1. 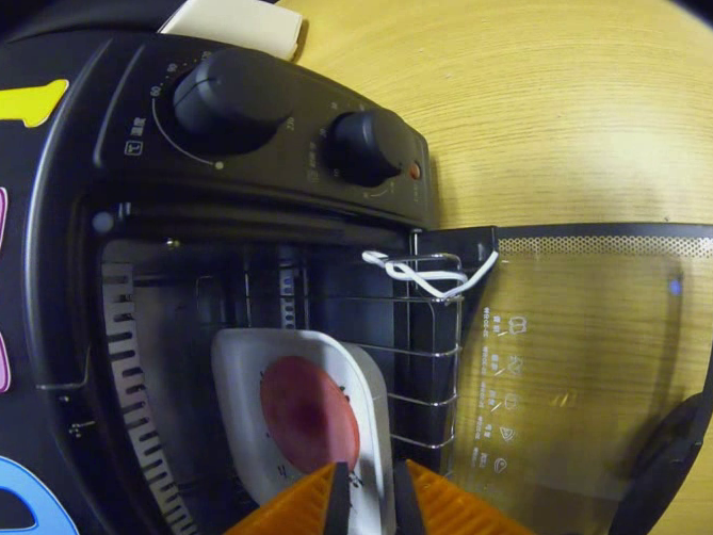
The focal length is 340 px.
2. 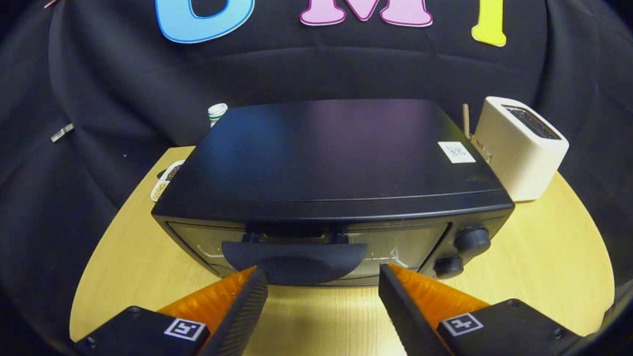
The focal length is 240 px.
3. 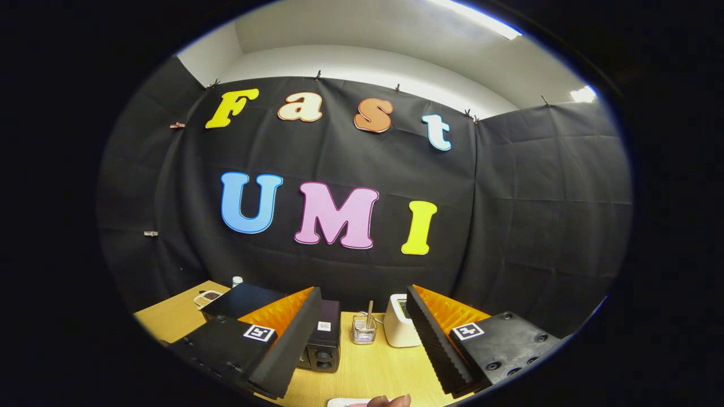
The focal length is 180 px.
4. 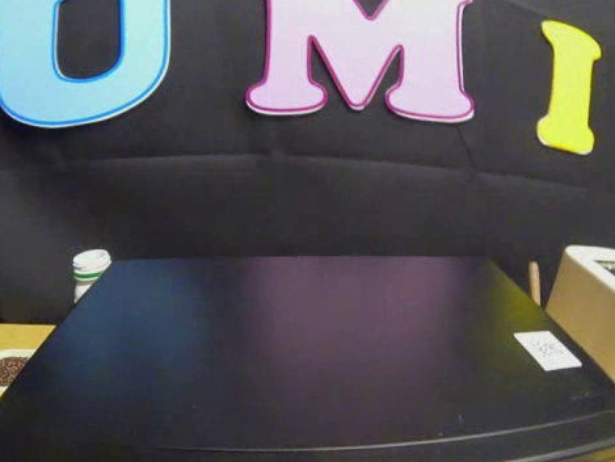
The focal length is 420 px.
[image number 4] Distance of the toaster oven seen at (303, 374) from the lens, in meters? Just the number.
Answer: 0.19
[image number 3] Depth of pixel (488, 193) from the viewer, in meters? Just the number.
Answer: 0.83
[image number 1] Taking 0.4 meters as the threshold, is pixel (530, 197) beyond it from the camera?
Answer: Nope
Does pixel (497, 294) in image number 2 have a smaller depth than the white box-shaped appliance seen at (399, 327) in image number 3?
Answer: Yep
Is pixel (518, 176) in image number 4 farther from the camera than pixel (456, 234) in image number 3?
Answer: Nope
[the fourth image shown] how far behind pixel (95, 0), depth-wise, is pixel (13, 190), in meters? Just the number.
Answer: 0.08
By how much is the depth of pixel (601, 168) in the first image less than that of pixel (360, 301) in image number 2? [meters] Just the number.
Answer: 0.11
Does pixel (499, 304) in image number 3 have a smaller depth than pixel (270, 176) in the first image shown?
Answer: Nope
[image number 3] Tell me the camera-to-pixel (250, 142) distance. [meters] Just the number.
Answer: 0.68
